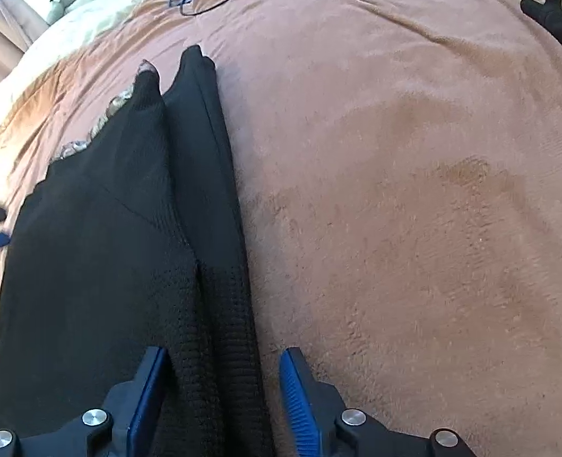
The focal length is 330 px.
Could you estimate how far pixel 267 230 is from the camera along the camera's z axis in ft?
0.541

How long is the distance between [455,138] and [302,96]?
0.105 metres

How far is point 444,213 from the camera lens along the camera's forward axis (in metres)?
0.131

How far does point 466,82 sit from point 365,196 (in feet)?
0.355

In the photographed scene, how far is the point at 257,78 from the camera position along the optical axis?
248 mm

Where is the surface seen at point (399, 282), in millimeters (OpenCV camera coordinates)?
(48, 20, 125)

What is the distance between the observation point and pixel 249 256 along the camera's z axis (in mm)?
161

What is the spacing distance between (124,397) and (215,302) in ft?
0.189

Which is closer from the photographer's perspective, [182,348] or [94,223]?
[182,348]

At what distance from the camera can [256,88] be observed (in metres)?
0.240

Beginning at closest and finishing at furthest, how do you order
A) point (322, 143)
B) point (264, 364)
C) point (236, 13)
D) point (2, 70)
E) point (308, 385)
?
1. point (308, 385)
2. point (264, 364)
3. point (322, 143)
4. point (236, 13)
5. point (2, 70)

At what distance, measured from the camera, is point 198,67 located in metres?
0.248

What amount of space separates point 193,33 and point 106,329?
0.428 m

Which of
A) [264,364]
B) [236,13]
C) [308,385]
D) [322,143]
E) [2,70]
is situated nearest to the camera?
[308,385]

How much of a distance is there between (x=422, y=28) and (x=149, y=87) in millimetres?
213

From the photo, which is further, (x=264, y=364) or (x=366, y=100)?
(x=366, y=100)

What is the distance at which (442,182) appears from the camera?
139 mm

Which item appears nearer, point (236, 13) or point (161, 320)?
point (161, 320)

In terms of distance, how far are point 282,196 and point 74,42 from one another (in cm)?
94.8

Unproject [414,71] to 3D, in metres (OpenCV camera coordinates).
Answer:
(0.089, -0.103, 0.185)

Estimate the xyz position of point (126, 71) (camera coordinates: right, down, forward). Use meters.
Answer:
(-0.242, -0.272, 0.463)

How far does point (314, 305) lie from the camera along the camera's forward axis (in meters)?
0.135

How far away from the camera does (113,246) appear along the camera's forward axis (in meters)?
0.154
